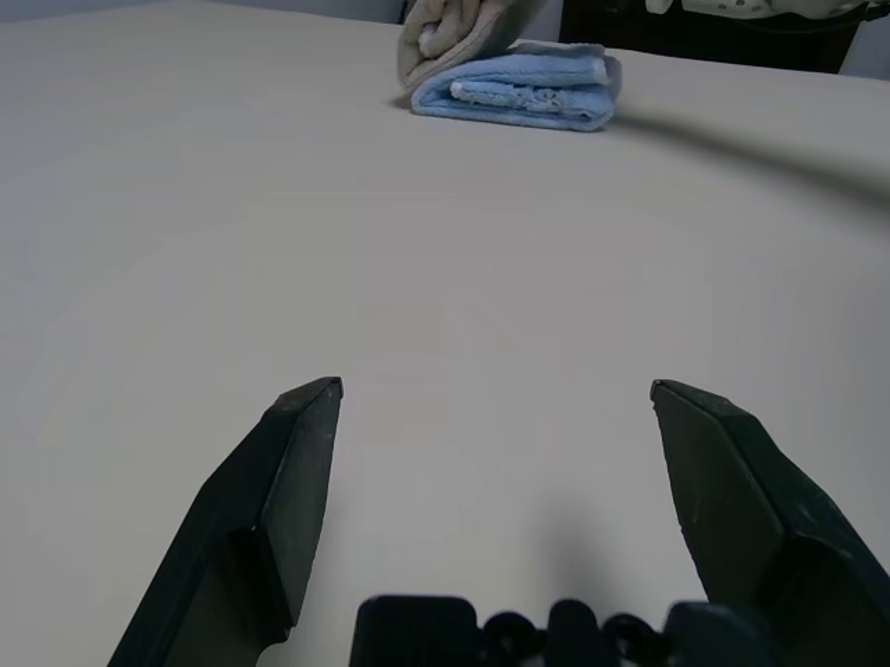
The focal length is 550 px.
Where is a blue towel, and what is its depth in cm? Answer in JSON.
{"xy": [551, 86], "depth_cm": 44.9}
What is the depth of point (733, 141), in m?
0.489
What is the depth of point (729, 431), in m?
0.093
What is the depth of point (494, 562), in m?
0.169
